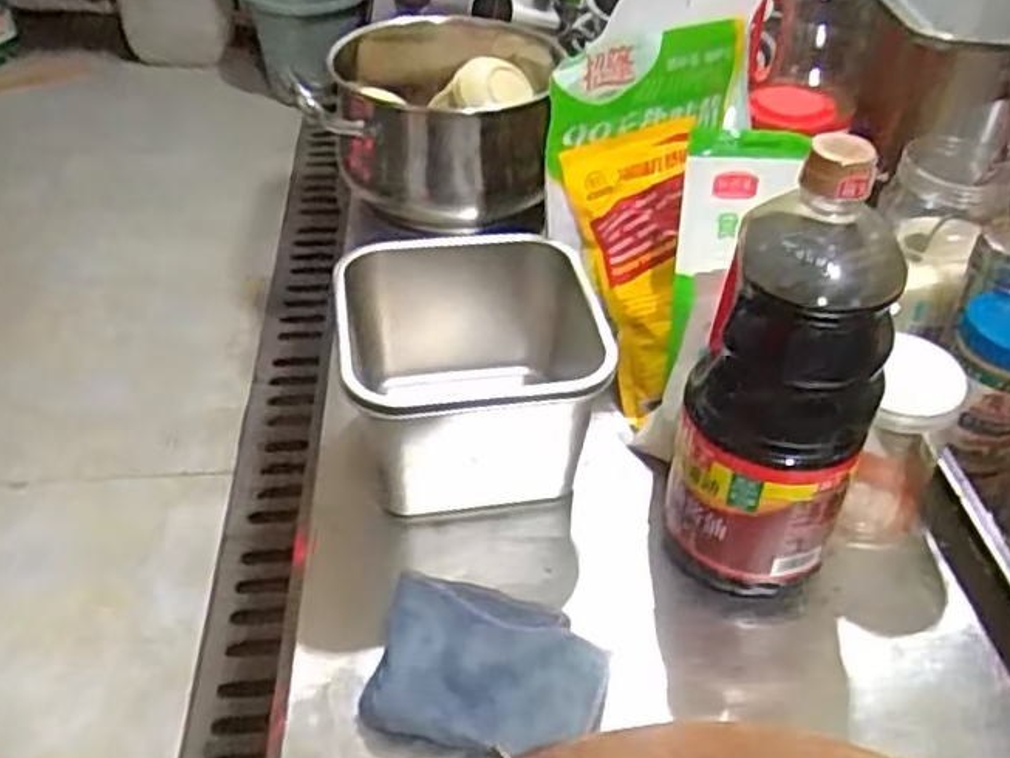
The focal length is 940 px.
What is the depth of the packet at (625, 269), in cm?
77.7
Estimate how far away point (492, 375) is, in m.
0.634
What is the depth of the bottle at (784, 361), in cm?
57.4
